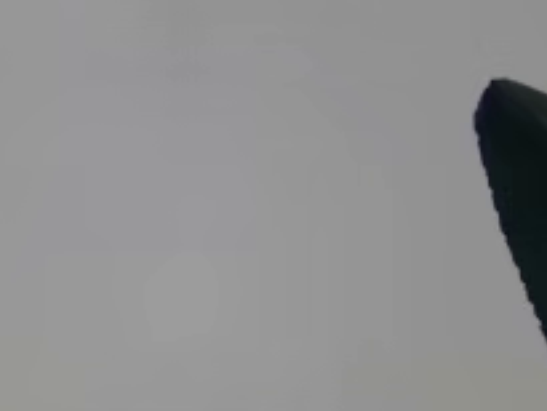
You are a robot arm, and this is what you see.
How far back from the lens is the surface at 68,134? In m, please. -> 0.312
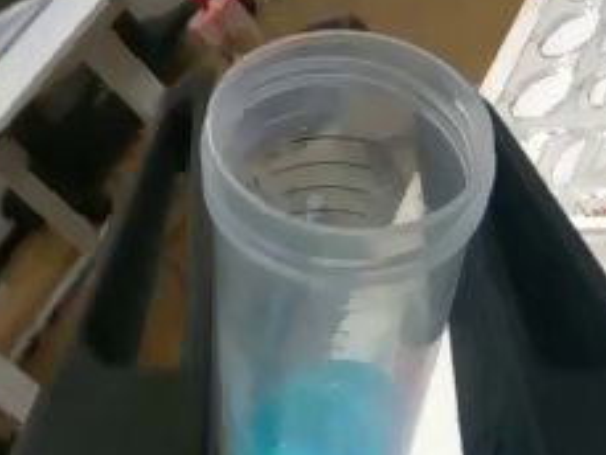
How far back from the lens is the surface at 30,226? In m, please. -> 3.147
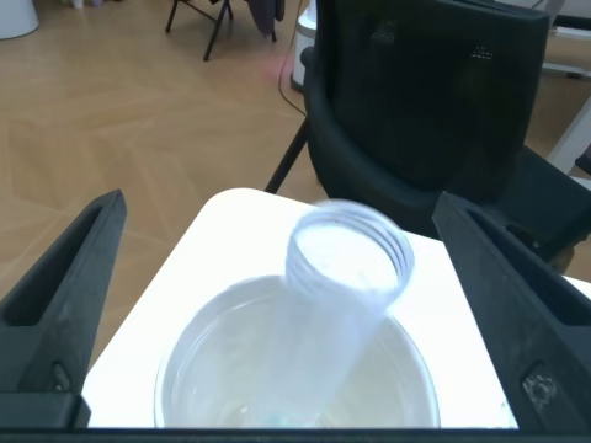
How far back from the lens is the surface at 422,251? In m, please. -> 0.263
